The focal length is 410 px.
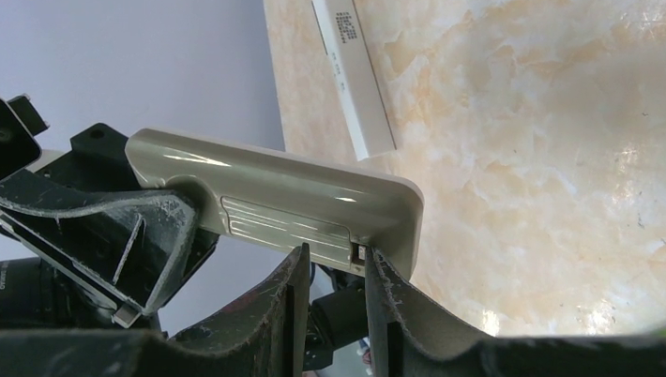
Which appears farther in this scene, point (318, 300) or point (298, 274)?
point (318, 300)

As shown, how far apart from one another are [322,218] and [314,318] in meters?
0.324

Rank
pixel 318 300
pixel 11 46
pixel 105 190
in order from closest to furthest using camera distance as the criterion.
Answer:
pixel 105 190 < pixel 318 300 < pixel 11 46

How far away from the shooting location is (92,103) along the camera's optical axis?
564 mm

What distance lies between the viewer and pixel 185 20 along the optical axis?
578 millimetres

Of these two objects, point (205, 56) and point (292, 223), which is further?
point (205, 56)

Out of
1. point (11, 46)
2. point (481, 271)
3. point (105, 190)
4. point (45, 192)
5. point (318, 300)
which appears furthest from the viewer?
point (11, 46)

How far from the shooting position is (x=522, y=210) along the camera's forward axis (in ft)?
0.801

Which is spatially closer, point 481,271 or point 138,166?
point 138,166

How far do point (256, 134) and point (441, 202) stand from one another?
42.6 cm

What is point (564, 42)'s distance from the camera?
194 mm

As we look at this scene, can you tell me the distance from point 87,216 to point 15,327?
117 mm

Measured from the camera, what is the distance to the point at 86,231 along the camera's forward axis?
0.689 feet

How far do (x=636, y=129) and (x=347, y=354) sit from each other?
21.59 inches

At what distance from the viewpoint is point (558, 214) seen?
0.724 feet

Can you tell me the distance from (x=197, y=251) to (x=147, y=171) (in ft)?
0.221

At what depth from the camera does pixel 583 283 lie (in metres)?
0.217

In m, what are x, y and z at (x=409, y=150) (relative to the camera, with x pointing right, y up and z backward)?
(0.064, 0.032, -0.339)

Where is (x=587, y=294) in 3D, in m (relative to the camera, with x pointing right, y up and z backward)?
(0.141, -0.059, -0.217)

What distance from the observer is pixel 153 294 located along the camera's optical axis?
0.197 meters

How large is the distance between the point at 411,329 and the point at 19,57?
0.626 meters

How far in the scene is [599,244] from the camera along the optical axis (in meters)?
0.203

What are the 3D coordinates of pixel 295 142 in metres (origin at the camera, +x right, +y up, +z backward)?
(-0.056, 0.068, -0.606)
